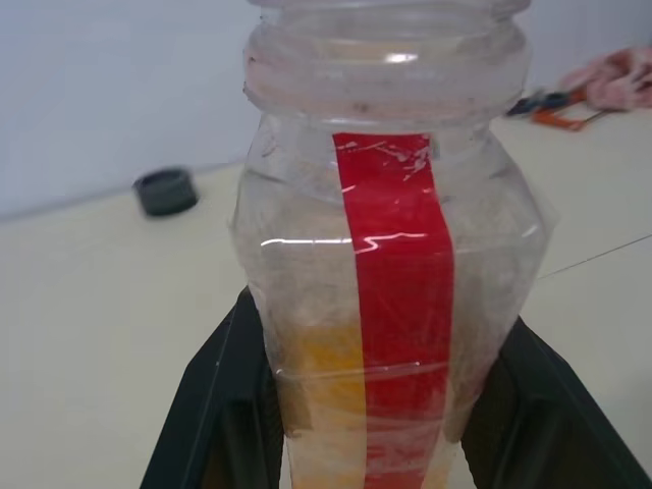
Could you estimate how far the spot at pixel (262, 355) is from the camera?
Answer: 2.5 inches
Could you work out the distance between the spot at pixel (572, 93) and the spot at pixel (380, 440)?
Answer: 27.4 inches
How far away from the viewer does the spot at pixel (201, 203) sit?
Answer: 17.7 inches
In terms of distance from the camera, by what margin does the spot at pixel (572, 93) exceed the spot at pixel (437, 392)?
Answer: 21.1 inches
how far away is the spot at pixel (262, 355) from the spot at pixel (437, 392)
Answer: 1.1 inches
Is the camera more than 2 inches away from the spot at pixel (380, 440)? Return a boolean.
Answer: True
How far away does the spot at pixel (464, 445) sit from the point where this was shot?
Answer: 2.8 inches
